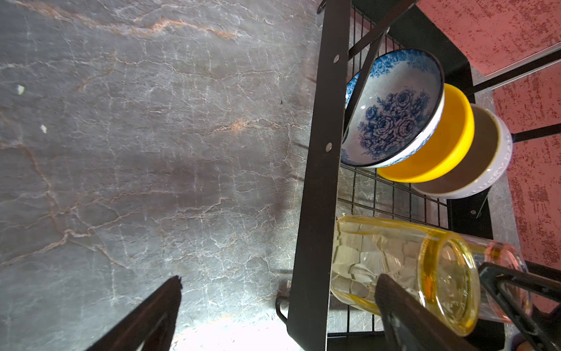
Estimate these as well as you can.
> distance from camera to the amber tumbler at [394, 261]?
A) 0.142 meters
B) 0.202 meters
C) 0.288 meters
A) 0.142 meters
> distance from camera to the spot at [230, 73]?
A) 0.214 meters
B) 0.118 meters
A) 0.214 meters
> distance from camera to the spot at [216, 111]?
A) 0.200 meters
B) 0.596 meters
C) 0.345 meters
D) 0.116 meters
A) 0.200 meters
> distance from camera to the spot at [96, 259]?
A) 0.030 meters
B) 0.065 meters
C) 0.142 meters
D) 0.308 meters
C) 0.142 meters
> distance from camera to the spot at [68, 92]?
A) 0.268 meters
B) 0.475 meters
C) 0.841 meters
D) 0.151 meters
D) 0.151 meters
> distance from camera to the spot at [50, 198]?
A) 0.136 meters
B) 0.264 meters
A) 0.136 meters
